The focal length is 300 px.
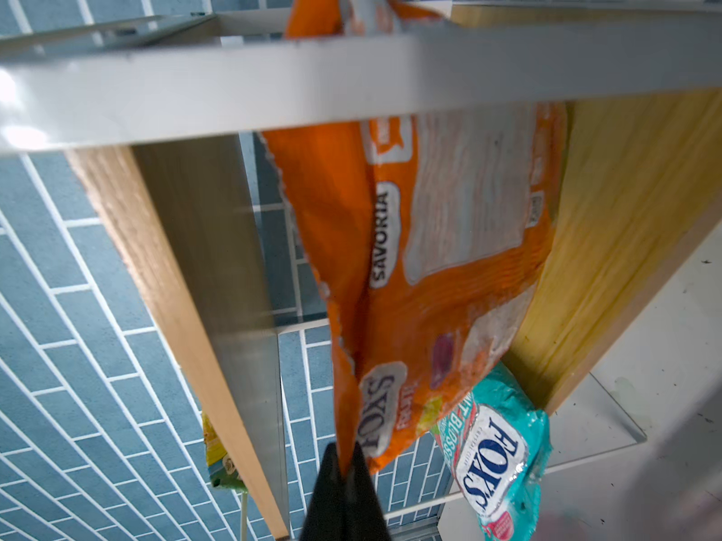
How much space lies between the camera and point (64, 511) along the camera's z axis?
448mm

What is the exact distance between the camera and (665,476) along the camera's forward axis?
0.278 meters

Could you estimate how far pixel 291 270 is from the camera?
34.6 cm

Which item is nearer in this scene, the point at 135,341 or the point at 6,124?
the point at 6,124

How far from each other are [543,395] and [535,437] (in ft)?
0.081

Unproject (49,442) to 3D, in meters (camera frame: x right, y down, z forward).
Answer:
(-0.420, 0.216, 0.372)

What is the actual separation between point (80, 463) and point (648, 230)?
65.1cm

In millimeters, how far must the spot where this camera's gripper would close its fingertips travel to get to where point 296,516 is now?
737

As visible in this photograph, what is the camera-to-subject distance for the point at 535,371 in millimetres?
186

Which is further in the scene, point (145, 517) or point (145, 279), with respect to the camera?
point (145, 517)

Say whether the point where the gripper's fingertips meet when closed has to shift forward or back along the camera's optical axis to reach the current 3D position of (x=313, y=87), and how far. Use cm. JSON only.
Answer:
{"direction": "back", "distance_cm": 4.2}

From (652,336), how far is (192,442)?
0.575 metres

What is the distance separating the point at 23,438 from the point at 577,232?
617 millimetres

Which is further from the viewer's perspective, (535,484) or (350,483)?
(535,484)

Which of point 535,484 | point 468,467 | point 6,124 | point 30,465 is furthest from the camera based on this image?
point 30,465

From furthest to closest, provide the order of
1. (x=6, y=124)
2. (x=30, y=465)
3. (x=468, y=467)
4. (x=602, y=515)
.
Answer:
(x=30, y=465) → (x=602, y=515) → (x=468, y=467) → (x=6, y=124)

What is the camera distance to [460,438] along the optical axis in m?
0.224

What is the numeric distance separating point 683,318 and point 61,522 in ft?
2.827

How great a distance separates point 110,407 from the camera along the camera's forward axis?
1.223 feet

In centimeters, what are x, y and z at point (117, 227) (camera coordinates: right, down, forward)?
(-5.0, -0.8, 5.9)

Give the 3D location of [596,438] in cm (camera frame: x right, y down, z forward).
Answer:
(25.0, 16.9, 33.9)

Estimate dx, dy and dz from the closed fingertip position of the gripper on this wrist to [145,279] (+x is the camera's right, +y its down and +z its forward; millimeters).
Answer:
(-43, -52, -24)

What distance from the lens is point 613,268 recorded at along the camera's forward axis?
13.5 centimetres

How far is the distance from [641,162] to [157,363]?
17.86 inches

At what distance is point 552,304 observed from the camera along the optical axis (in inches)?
6.63

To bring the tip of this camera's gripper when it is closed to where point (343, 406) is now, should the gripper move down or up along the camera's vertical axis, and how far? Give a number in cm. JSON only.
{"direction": "up", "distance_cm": 2.2}

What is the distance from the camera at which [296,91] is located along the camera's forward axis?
1.93 inches
